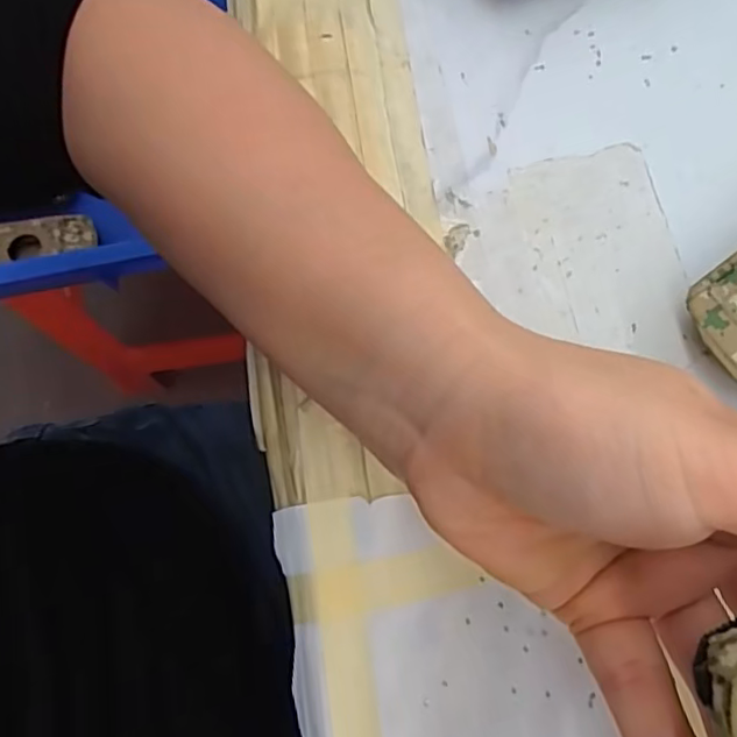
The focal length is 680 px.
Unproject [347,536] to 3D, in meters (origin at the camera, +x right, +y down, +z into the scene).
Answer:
(-0.005, 0.054, 0.234)

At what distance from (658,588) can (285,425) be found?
0.13 metres

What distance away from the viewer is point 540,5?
27.4cm

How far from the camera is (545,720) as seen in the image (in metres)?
0.21

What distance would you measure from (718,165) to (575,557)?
17.2 centimetres

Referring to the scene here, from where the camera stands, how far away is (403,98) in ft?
0.89

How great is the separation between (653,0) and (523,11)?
0.06m

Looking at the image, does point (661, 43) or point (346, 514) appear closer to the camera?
point (346, 514)

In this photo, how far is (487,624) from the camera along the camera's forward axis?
0.730ft

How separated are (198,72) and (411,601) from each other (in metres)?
0.18

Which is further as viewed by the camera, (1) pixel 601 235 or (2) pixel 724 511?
(1) pixel 601 235

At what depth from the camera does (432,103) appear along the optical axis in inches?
10.64

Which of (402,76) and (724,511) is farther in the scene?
(402,76)

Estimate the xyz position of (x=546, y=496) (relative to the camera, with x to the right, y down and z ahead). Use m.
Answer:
(0.038, 0.027, 0.142)

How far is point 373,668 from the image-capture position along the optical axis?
0.734ft

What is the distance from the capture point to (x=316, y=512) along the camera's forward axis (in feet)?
0.78

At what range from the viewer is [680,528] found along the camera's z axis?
13.3cm

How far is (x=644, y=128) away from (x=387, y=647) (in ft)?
0.70

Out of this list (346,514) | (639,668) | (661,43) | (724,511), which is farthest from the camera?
(661,43)

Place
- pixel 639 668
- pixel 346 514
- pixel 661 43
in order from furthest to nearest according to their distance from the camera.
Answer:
pixel 661 43
pixel 346 514
pixel 639 668

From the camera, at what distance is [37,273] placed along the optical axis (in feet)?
1.74

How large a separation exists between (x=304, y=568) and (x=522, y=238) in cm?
14.0

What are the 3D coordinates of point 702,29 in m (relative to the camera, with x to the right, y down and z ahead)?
(0.143, -0.146, 0.261)
